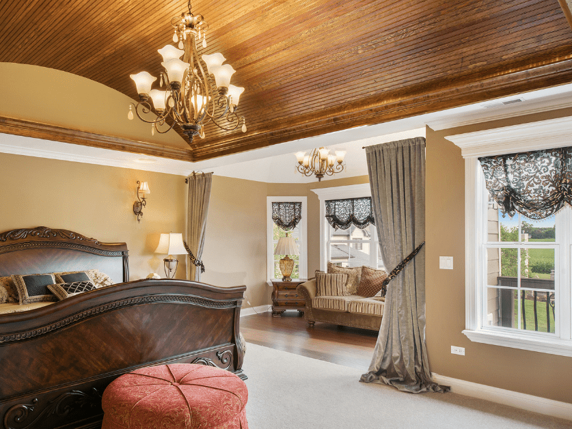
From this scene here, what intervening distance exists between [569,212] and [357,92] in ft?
6.16

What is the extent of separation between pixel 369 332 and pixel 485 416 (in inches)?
116

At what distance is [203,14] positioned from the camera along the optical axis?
11.1 ft

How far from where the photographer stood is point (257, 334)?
5.85 metres

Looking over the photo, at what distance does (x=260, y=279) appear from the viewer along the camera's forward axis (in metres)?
7.69

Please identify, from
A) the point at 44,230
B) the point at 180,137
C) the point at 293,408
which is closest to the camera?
the point at 293,408

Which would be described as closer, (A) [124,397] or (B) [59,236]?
(A) [124,397]

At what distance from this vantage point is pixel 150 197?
5.86 m

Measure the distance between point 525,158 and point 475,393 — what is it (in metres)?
1.92

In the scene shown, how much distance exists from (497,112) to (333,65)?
1351mm

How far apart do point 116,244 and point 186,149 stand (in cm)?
156

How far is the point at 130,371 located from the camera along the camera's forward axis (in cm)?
297

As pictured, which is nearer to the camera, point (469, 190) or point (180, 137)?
point (469, 190)

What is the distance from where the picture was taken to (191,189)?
622cm

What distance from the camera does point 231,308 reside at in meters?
3.84

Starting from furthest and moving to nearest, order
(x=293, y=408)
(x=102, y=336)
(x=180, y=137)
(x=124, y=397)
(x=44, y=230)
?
(x=180, y=137) → (x=44, y=230) → (x=293, y=408) → (x=102, y=336) → (x=124, y=397)

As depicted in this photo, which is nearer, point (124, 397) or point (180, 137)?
point (124, 397)

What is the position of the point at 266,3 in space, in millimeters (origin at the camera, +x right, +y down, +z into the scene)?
(-153, -1554, 3197)

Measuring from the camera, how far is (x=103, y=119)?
4.95m

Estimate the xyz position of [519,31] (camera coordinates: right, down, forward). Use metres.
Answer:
(1.51, -1.21, 3.04)

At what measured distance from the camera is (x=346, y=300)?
6.15 metres

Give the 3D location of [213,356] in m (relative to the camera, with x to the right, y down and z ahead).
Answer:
(-0.62, 1.21, 3.64)

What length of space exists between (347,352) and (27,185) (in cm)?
411
